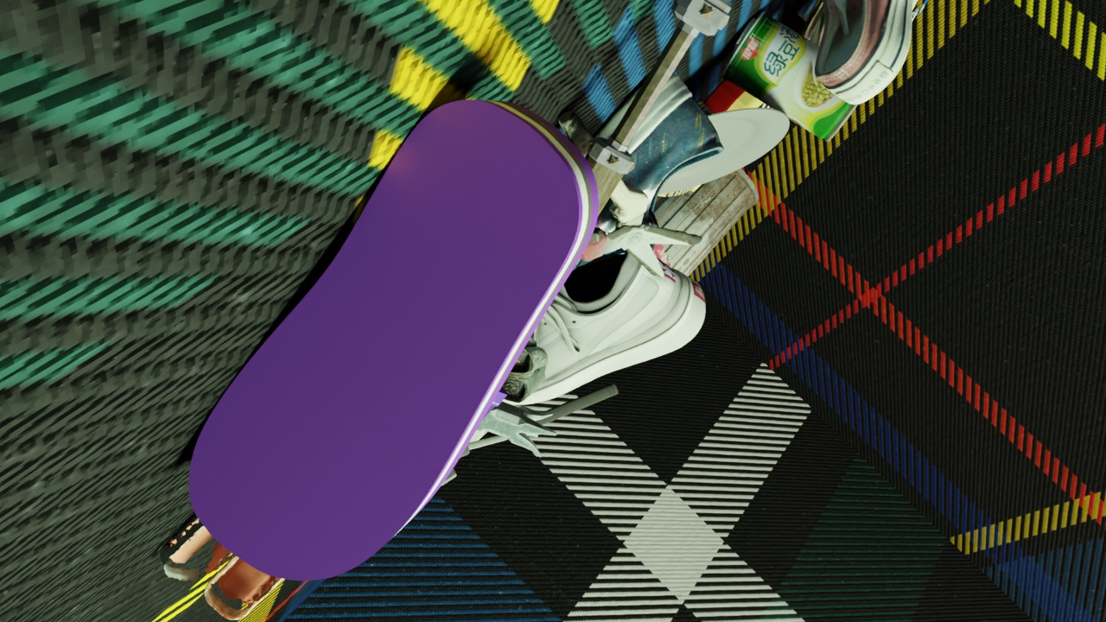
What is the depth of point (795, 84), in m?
0.700
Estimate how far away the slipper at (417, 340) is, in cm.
38.6
